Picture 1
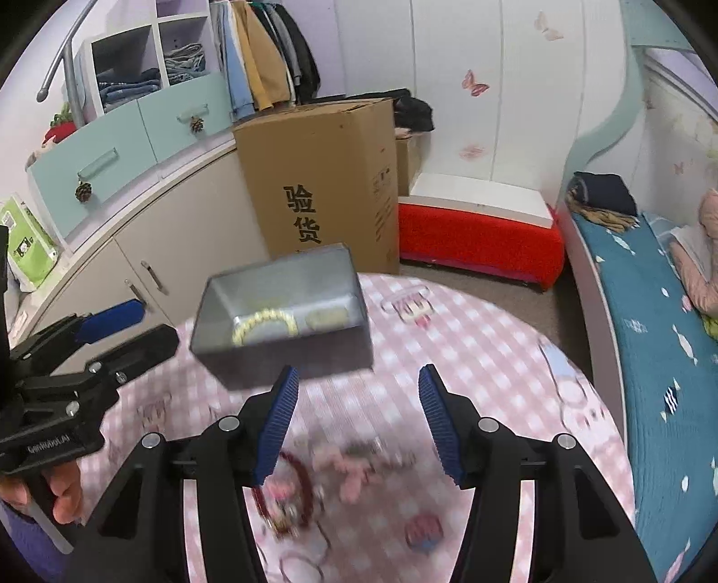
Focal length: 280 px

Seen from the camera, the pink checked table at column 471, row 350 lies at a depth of 0.238 m.
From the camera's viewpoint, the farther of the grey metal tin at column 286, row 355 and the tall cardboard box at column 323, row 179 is the tall cardboard box.
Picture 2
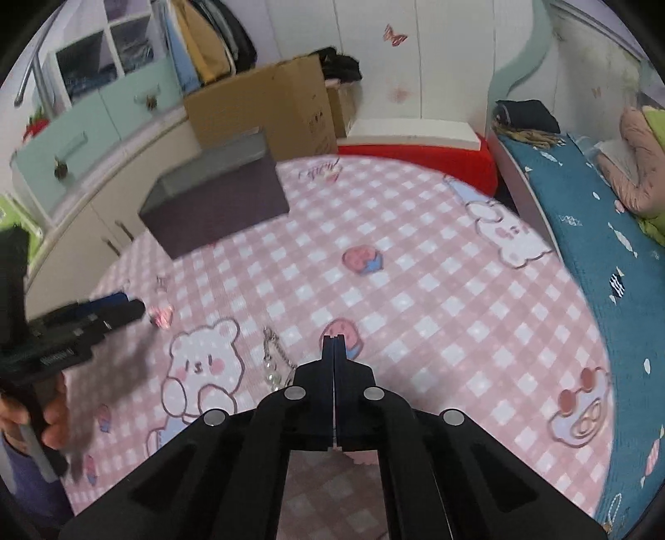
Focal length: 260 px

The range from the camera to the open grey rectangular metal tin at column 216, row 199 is 0.210 m.
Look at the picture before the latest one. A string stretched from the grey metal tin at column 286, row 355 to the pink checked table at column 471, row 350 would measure 0.162 m.
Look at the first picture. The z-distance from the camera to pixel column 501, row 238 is 1.053 m.
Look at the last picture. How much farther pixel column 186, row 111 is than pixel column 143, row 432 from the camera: 0.560 m.
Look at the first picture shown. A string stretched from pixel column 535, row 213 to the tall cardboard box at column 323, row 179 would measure 0.881 m.
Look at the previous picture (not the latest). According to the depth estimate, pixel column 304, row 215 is 0.895 m from the camera.
